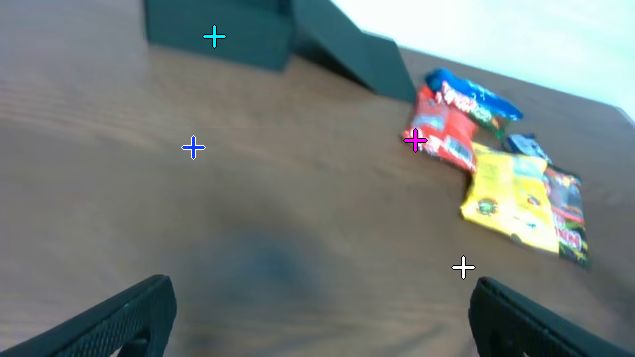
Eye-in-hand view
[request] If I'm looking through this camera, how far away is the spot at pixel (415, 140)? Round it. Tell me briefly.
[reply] Roughly 45 cm.
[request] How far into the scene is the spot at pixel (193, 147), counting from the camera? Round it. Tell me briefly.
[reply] About 34 cm.
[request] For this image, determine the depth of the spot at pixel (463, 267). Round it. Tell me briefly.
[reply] 36 cm, roughly.
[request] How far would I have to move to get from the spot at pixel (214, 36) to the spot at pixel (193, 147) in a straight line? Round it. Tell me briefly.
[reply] I get 17 cm.
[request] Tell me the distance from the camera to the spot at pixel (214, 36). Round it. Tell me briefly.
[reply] 41 cm, roughly.
